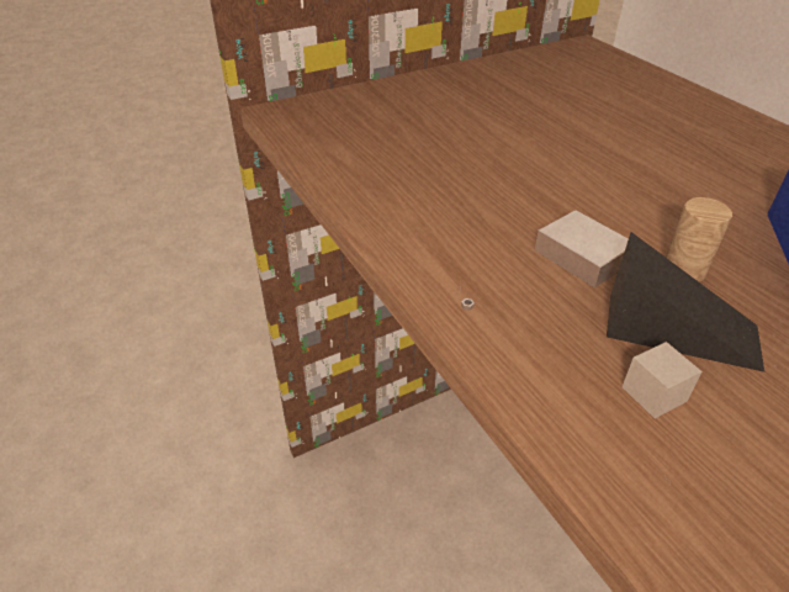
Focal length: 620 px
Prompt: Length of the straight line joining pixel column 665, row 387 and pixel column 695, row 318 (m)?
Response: 0.079

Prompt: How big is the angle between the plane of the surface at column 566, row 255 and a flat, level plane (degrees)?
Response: 89

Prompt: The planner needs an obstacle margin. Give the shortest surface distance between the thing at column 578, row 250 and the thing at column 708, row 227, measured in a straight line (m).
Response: 0.029

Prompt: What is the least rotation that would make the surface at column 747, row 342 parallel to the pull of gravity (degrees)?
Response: 60

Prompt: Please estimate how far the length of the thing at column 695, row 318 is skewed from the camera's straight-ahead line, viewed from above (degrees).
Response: 72

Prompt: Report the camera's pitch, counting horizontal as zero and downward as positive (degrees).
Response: 41

